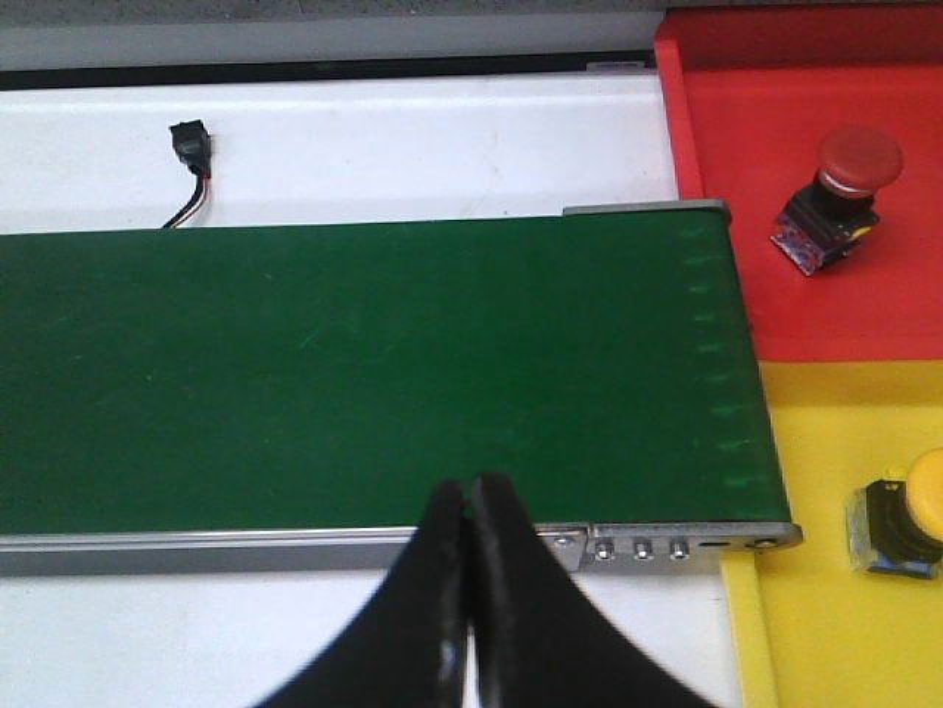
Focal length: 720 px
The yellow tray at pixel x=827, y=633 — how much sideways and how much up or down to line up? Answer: Right: 0.151 m; down: 0.159 m.
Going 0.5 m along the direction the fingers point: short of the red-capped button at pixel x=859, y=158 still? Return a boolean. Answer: False
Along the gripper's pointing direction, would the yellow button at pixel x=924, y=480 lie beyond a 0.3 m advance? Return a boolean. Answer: False
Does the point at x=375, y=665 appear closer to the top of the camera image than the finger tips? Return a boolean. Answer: False.
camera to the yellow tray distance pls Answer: ~0.315 m.
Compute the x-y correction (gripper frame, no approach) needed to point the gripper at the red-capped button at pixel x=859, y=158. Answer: Right: 0.181 m; up: 0.028 m.
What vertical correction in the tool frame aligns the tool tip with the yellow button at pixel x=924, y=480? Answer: Down: 0.075 m.
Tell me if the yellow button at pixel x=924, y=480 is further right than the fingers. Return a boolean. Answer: True
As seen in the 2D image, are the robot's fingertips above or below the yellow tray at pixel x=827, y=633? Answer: Above.
